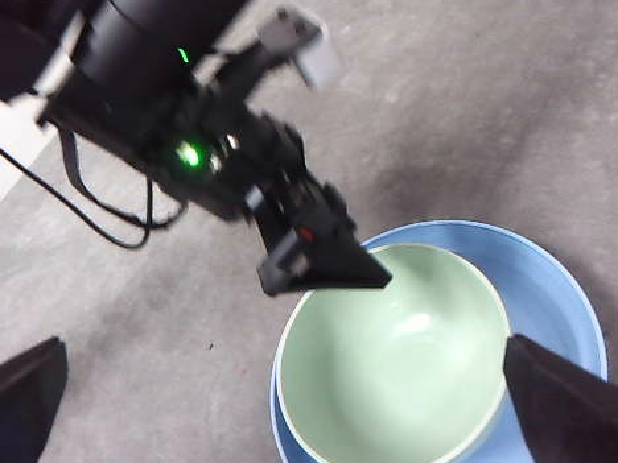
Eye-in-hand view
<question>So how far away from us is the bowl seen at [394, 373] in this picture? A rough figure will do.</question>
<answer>That's 15 in.</answer>
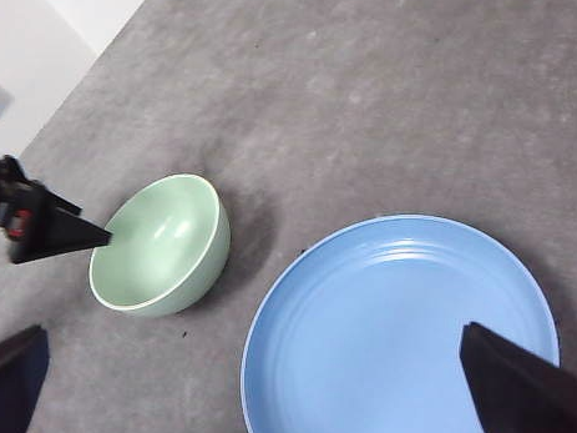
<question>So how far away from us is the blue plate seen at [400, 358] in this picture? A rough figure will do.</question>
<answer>That's 14 in.</answer>
